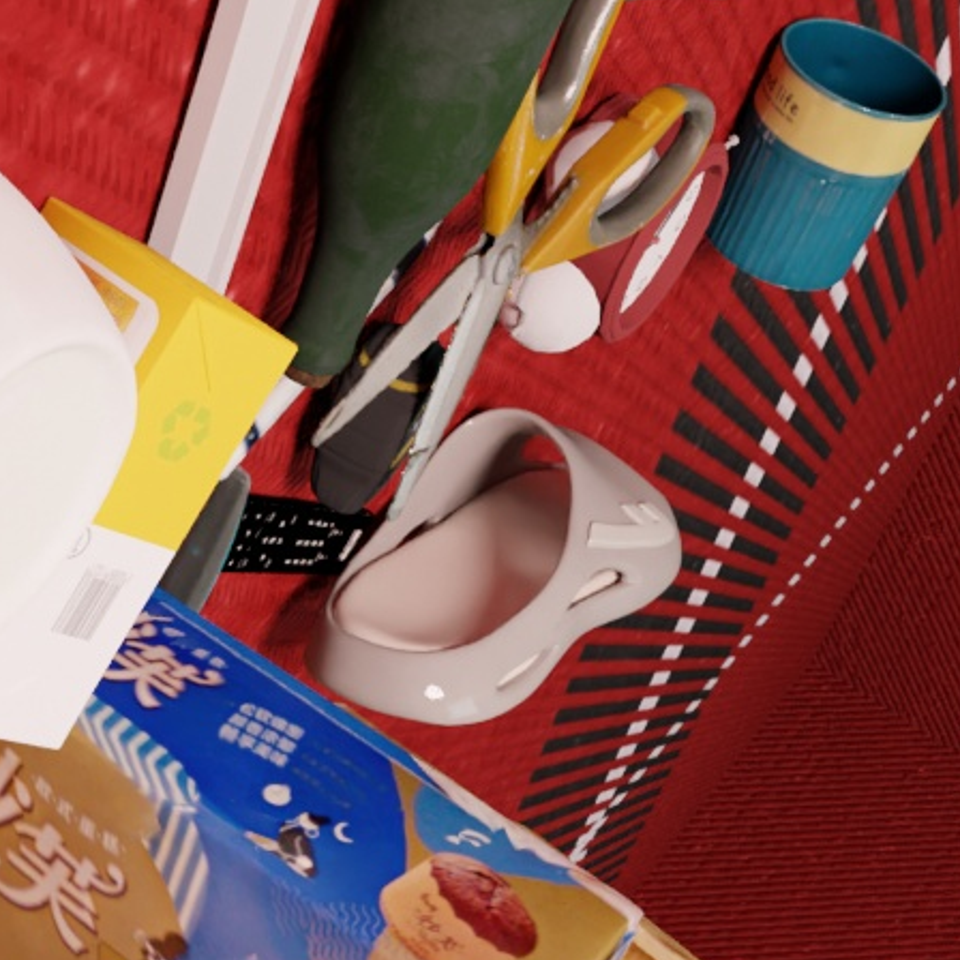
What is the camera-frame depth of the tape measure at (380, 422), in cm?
69.8
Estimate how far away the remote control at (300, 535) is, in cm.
74.0
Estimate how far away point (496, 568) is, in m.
0.792
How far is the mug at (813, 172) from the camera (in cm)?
96.6
